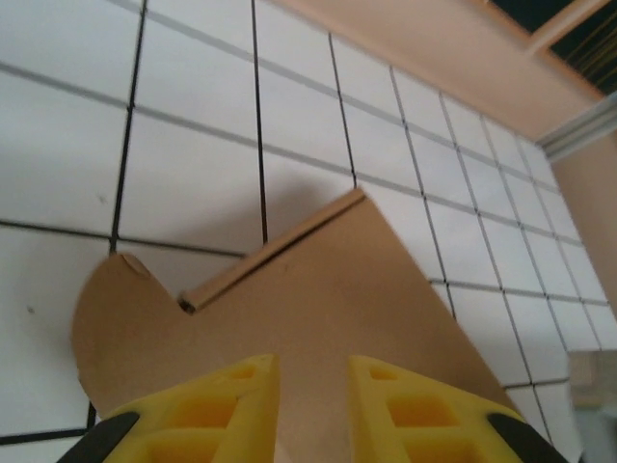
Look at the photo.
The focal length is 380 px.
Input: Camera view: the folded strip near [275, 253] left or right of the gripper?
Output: Left.
